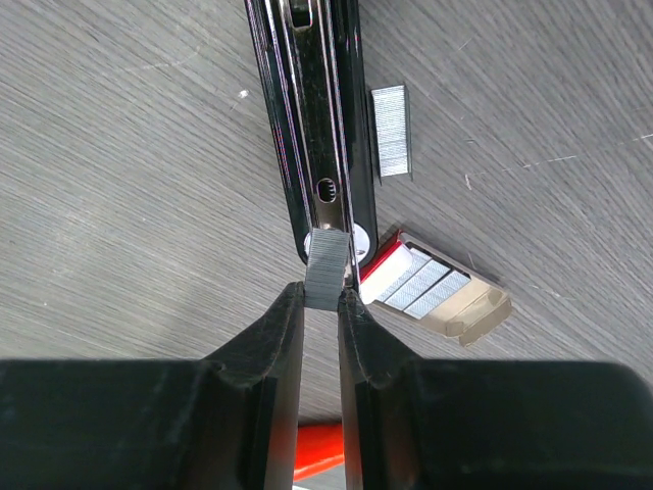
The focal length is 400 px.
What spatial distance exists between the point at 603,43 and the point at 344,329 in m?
0.129

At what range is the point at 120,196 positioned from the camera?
0.164m

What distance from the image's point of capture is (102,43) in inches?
4.99

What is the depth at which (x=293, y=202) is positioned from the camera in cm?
13.3

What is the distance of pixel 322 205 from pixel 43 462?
0.354 feet

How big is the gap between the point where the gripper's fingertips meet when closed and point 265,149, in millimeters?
58

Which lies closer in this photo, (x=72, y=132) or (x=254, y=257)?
(x=72, y=132)

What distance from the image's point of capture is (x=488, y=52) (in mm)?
133

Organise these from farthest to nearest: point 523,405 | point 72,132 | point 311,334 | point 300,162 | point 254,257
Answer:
1. point 311,334
2. point 254,257
3. point 72,132
4. point 300,162
5. point 523,405

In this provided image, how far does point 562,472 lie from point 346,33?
0.105m

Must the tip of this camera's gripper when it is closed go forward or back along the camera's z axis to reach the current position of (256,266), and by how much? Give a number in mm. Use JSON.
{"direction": "forward", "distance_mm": 44}

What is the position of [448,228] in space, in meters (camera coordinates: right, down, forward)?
(0.055, -0.007, 0.183)

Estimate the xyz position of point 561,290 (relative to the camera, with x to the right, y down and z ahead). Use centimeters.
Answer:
(12.7, 2.5, 21.5)

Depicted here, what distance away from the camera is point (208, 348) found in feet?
0.773

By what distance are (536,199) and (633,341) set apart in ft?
0.491

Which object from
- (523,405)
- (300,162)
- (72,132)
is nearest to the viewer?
(523,405)

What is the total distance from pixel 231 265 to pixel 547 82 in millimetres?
151

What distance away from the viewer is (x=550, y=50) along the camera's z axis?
0.134m

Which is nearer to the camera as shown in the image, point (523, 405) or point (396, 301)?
point (523, 405)

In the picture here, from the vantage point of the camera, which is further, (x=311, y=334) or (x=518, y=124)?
(x=311, y=334)

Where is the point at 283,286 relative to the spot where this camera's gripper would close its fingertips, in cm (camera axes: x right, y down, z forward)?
(-2.0, 0.3, 5.4)

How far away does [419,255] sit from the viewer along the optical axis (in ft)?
0.603

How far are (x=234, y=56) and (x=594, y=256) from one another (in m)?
0.191

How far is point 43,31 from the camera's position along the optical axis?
124mm

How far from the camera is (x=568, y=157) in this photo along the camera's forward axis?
0.161 meters

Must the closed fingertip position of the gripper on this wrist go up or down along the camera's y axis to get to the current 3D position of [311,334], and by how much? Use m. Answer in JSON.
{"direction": "down", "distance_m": 0.034}

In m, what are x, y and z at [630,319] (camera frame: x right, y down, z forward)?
(0.179, 0.044, 0.234)
